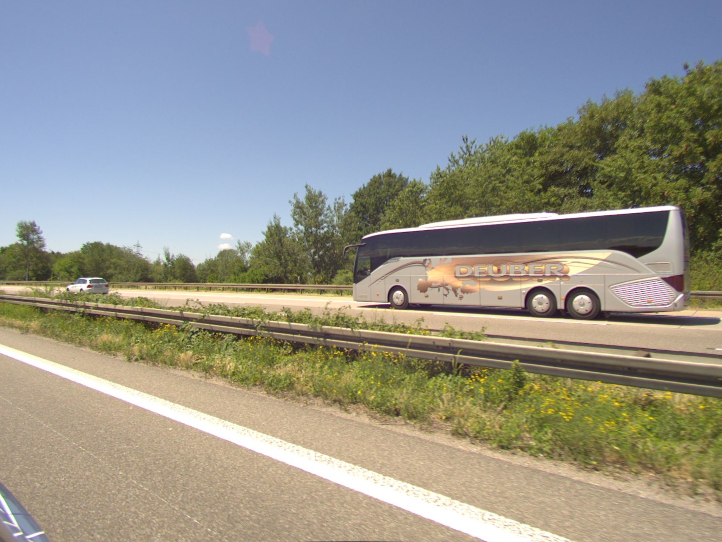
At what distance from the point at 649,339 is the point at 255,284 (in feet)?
117

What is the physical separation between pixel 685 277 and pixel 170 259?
177 feet

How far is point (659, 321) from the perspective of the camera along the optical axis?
13.5 meters

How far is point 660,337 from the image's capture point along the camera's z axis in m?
10.9

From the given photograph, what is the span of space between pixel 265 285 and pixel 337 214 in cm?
942

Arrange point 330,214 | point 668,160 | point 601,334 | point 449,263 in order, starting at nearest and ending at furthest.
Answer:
point 601,334
point 449,263
point 668,160
point 330,214

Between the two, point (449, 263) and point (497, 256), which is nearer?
point (497, 256)

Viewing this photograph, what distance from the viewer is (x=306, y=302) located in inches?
1014

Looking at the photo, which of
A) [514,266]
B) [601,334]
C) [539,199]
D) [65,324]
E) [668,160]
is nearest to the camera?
[601,334]

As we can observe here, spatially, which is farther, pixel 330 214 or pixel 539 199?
pixel 330 214

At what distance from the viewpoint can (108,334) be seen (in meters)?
10.7

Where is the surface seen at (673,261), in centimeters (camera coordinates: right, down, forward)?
(922, -27, 1339)

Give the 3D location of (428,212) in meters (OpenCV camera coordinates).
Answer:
(4.94, -4.21, 33.34)

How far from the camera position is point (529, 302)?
631 inches

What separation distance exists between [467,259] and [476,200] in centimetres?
1705

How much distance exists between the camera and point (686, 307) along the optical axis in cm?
1320

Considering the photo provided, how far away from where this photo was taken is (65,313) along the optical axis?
13520mm

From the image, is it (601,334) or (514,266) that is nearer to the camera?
(601,334)

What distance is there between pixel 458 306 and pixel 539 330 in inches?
222

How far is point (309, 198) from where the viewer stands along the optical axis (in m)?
40.0

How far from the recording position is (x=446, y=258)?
18.1m

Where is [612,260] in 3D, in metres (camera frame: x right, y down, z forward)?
(7.97, -0.32, 14.34)

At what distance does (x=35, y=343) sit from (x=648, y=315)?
16435mm
